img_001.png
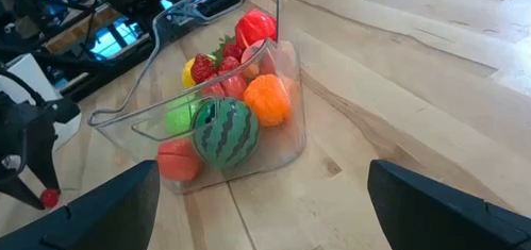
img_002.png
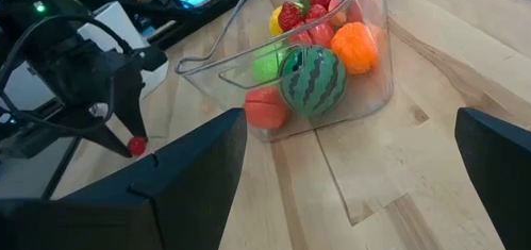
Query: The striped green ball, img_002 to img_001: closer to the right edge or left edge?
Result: left edge
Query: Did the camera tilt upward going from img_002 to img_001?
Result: yes
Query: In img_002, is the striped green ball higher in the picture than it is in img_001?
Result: yes
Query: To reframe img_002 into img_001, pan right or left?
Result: right
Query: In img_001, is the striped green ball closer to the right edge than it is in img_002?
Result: no
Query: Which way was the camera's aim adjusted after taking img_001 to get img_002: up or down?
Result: down
